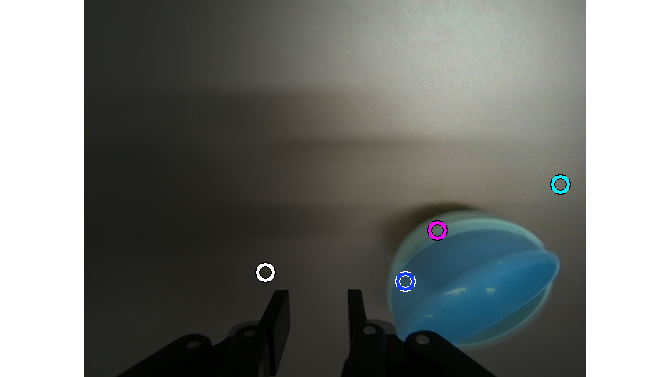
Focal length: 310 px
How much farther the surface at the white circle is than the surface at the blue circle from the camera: 0.08 m.
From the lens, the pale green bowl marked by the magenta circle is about 0.24 m away.
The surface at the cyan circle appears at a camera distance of 0.26 m.
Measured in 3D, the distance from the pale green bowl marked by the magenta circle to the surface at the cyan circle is 0.12 m.
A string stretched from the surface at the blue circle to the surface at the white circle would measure 0.15 m.
